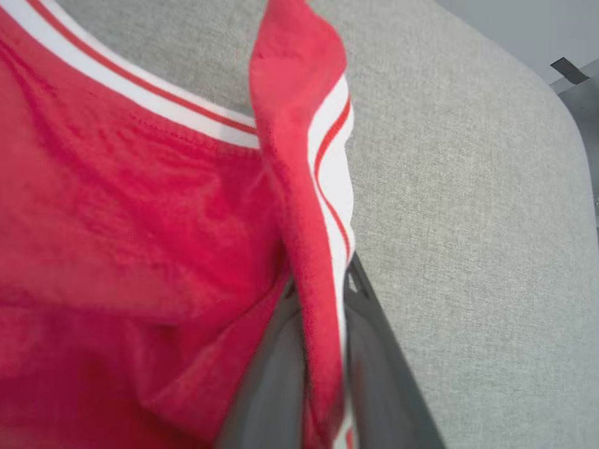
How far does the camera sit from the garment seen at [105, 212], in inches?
Around 4.0 in.
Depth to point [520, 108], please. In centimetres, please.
It's 22.4 cm away.
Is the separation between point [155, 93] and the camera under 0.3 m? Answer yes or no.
yes
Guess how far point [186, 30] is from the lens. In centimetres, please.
Its depth is about 13.0 cm.
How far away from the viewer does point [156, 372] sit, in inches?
Looks like 3.9 in.
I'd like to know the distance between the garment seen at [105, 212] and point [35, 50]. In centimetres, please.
Roughly 5.9 cm.
